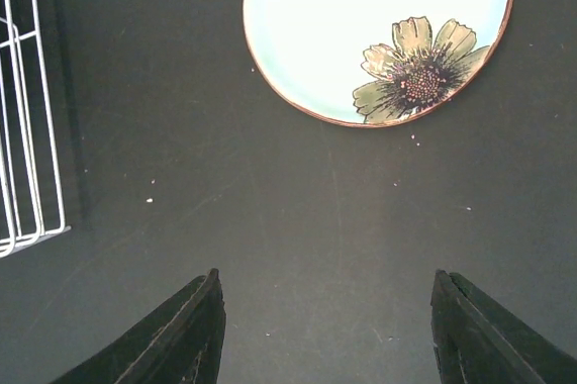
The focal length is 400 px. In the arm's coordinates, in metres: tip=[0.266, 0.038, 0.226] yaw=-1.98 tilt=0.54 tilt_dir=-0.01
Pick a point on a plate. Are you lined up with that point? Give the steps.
Plate: at (377, 11)
Going straight down, the gripper lands at: (391, 211)
Offset right in the picture: about -0.008 m
Offset up in the picture: about 0.155 m
Picture right, in the arm's axes = (cos(yaw), sin(yaw)) = (cos(-1.98), sin(-1.98)) = (-0.398, -0.917)
Picture up, in the arm's axes = (-sin(yaw), cos(yaw)) = (0.917, -0.398)
Move = offset right * picture right + offset up * picture up = -0.008 * (-0.398, -0.917) + 0.155 * (0.917, -0.398) = (0.145, -0.054) m
New position = tip + move = (0.266, 0.038) + (0.145, -0.054) = (0.411, -0.016) m
Distance to move = sqrt(0.145^2 + (-0.054)^2) = 0.155 m
Lined up (within 0.02 m)? 0.155 >= 0.02, so no
